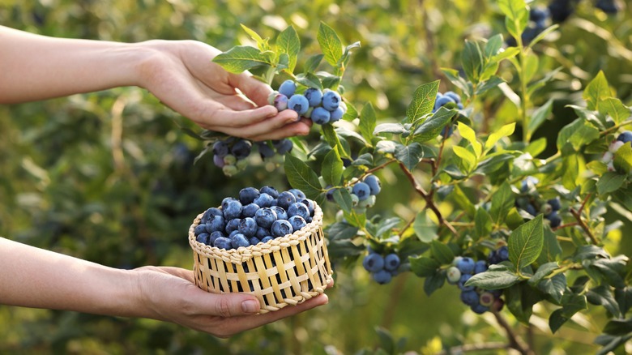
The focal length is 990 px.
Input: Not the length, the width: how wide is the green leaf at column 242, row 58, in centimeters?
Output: 2.3 cm
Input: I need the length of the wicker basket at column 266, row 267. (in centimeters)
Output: 11.7 cm
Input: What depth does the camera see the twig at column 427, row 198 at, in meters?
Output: 0.938 m
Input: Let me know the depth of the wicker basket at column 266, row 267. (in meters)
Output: 0.842 m
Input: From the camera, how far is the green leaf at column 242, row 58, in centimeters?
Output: 90.4 cm
